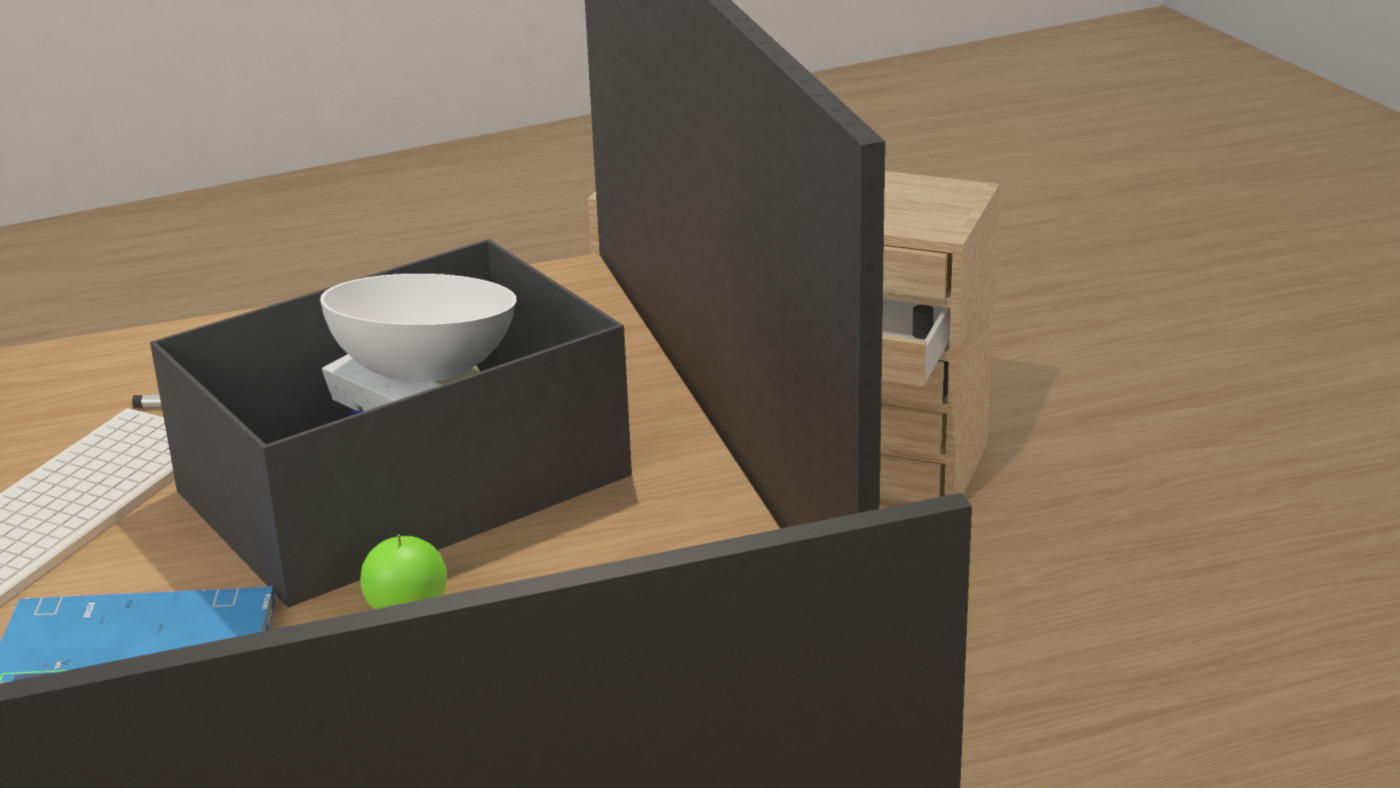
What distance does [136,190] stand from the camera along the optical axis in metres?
4.87

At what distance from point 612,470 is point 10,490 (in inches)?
23.69

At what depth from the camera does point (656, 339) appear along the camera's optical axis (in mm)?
2324

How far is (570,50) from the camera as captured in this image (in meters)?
5.20

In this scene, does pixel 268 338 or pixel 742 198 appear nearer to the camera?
pixel 742 198

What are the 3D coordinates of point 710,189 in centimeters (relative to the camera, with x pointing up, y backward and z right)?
(20.2, -200.2, 1.0)

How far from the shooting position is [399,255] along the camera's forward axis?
4562 millimetres

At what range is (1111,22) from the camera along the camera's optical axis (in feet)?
19.09

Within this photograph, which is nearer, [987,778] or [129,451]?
[129,451]

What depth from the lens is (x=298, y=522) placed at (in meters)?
1.83

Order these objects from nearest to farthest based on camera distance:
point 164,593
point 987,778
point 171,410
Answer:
point 164,593 < point 171,410 < point 987,778

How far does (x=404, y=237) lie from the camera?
182.96 inches

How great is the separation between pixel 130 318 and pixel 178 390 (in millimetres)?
2492

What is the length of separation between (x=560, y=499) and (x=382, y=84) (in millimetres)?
3202

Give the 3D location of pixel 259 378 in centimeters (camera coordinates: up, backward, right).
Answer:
(1.6, -205.1, -44.5)

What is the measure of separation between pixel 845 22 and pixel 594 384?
370.3 centimetres

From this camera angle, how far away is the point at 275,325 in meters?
2.04
